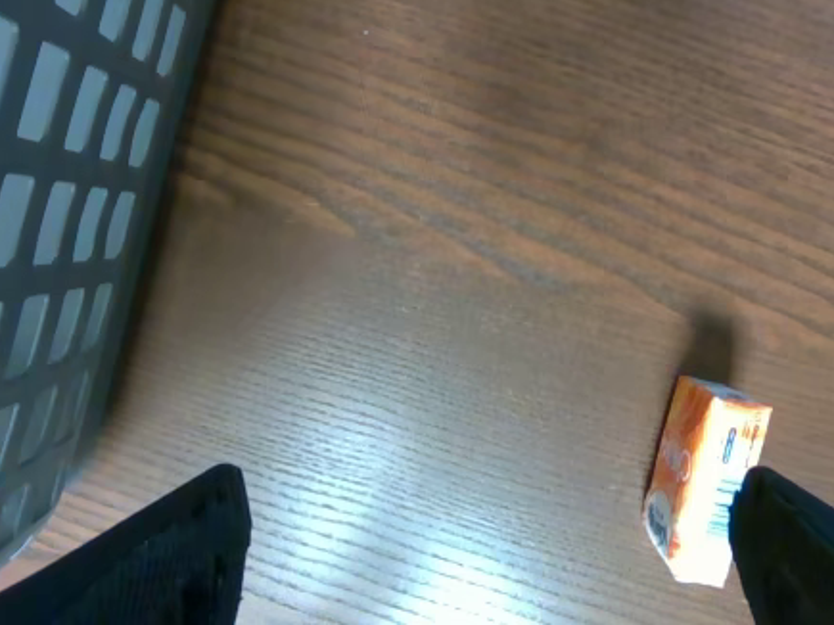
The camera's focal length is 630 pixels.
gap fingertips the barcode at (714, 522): 0.185 meters.
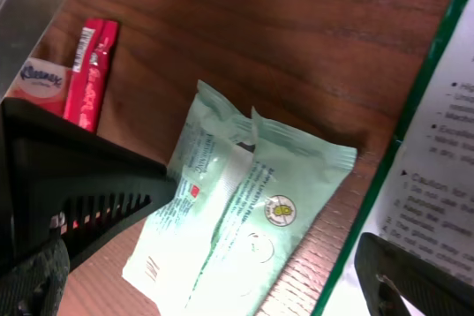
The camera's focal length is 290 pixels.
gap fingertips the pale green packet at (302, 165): 0.055 meters.
